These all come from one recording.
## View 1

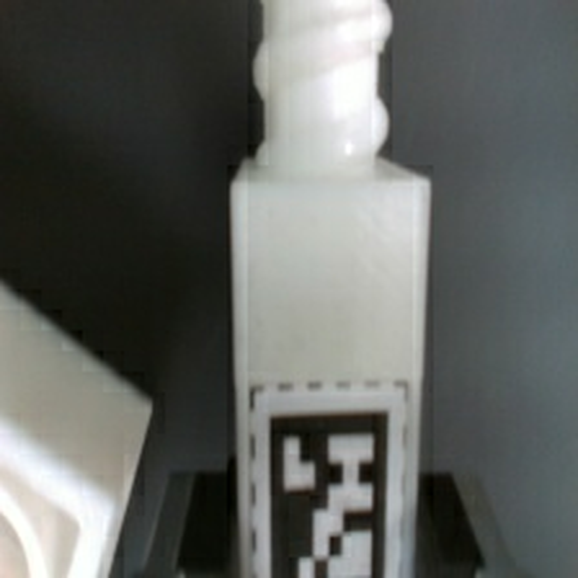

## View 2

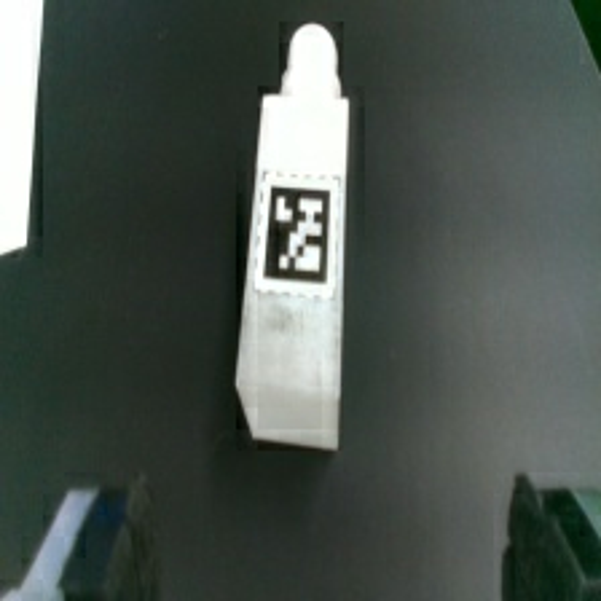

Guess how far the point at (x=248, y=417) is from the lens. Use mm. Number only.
136

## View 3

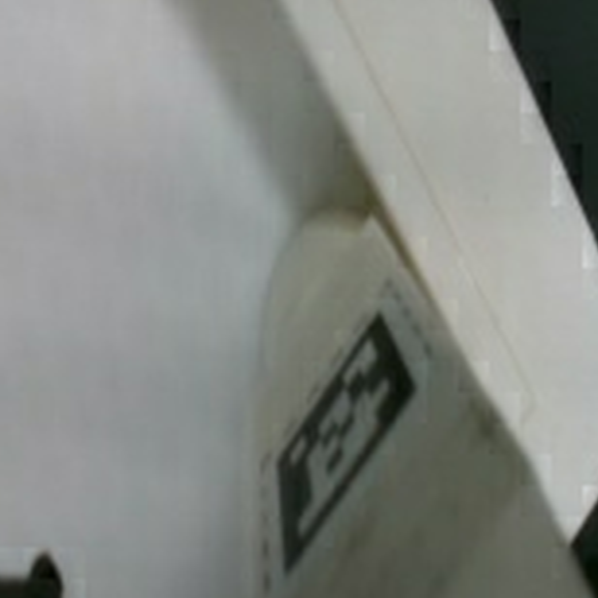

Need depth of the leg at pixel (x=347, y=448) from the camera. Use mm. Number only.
89

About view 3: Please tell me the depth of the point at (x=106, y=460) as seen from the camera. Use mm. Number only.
146

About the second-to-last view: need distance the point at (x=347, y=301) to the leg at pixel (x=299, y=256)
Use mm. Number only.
34

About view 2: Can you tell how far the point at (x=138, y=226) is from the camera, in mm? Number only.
175

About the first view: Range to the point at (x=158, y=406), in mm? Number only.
133

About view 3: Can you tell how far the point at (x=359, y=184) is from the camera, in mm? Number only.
143

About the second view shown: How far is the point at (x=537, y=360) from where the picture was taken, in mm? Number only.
151

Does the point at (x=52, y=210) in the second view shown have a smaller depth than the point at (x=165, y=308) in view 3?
No

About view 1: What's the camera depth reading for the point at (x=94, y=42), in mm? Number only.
117

